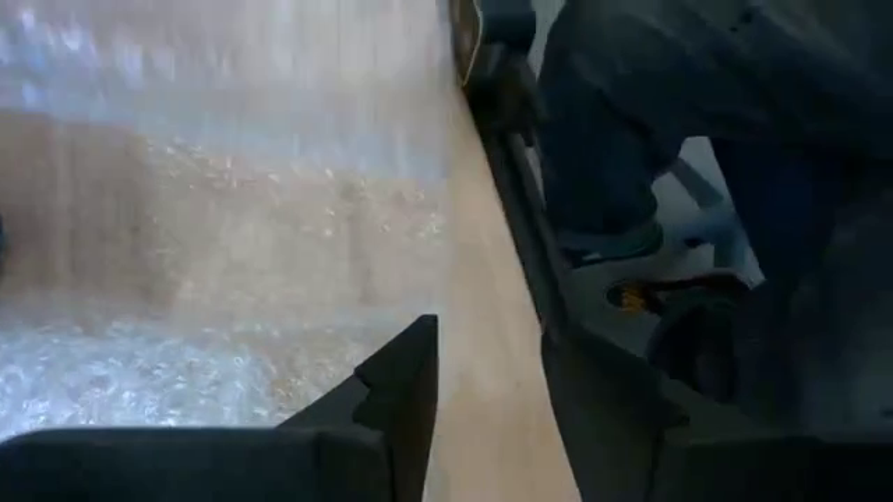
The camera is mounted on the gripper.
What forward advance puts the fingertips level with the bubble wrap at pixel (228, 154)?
131 millimetres.
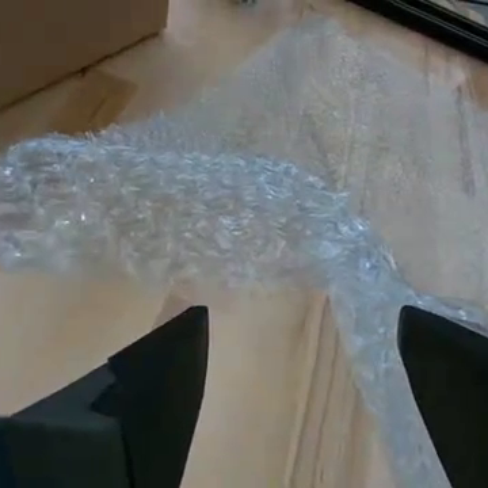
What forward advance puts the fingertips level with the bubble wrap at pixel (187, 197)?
213 millimetres.
